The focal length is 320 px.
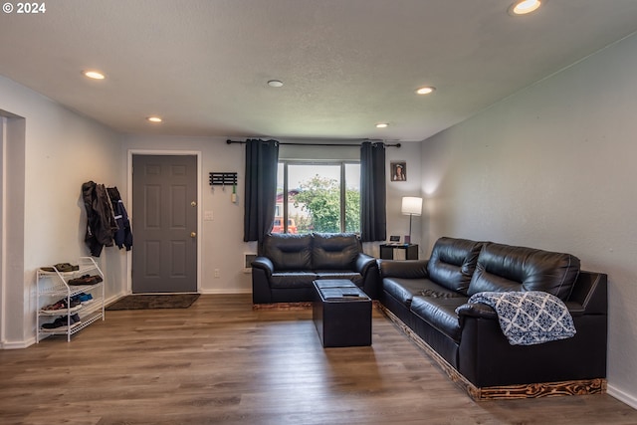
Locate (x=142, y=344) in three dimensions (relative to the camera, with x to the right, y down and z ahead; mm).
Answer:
(-1638, 1235, 3002)

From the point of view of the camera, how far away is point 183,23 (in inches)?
76.1

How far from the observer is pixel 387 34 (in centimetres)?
205

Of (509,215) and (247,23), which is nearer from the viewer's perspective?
(247,23)

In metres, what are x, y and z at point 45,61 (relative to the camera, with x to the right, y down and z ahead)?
(-2.04, -1.13, 2.41)

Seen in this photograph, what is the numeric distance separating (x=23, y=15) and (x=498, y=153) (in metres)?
3.94

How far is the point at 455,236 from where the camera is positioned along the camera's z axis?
4.23m

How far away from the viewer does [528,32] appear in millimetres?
2021

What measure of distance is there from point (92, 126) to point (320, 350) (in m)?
3.79

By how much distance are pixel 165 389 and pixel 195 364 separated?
14.4 inches

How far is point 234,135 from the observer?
4.80 meters

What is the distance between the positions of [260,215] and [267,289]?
1.20 meters

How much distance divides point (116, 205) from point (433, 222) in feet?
14.6

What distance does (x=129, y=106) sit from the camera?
135 inches

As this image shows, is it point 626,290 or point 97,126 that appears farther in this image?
point 97,126

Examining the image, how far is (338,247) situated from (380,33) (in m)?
3.14

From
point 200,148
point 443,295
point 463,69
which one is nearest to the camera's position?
point 463,69

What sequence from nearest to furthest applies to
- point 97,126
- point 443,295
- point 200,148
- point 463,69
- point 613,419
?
point 613,419 < point 463,69 < point 443,295 < point 97,126 < point 200,148

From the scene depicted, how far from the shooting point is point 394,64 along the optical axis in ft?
8.13

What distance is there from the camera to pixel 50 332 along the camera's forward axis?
10.2ft

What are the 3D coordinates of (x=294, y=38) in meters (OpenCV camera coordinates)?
(-0.16, -1.14, 2.10)

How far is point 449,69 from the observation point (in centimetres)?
256

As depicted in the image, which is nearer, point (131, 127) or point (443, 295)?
point (443, 295)
